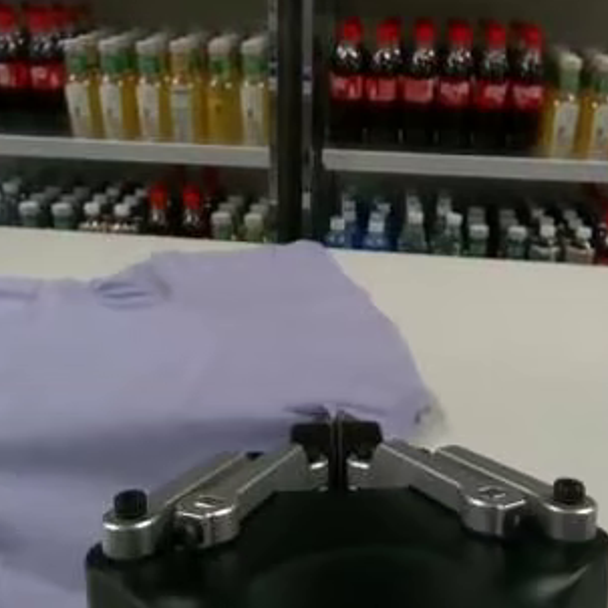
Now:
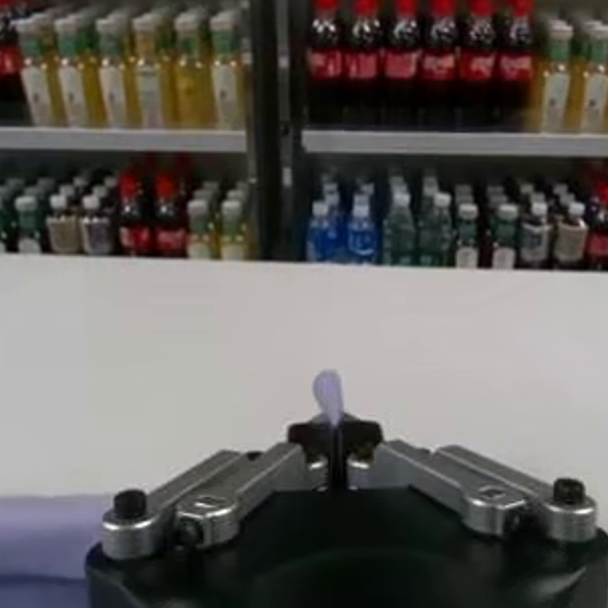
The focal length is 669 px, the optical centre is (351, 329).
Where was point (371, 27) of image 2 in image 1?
[391, 54]
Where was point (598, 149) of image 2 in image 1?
[606, 176]
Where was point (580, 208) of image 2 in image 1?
[587, 232]
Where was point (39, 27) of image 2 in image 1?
[83, 46]
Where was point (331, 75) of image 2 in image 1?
[352, 98]
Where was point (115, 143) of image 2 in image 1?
[147, 156]
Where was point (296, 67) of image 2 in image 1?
[320, 90]
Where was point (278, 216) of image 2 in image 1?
[298, 230]
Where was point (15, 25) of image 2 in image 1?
[62, 44]
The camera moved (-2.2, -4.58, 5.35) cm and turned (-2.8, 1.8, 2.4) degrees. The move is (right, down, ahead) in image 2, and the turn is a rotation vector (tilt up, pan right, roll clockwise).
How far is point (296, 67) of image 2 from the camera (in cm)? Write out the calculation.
In image 1: (320, 90)
Lens distortion: small
Corrected for the turn = (320, 90) rotated by (2.8, -1.8, -2.4) degrees = (287, 54)
Shift in y = 54 − 67 = -13 px
Pixels from centre = 54 − 329 = -275 px
Depth = (focal length × move down − pixels from centre × move ahead) / shift = (669 × (-4.58) − (-275) × 5.35) / (-13) = (-3064.02 − (-1471.25)) / (-13) = -1592.77 / (-13) = 122.5 cm
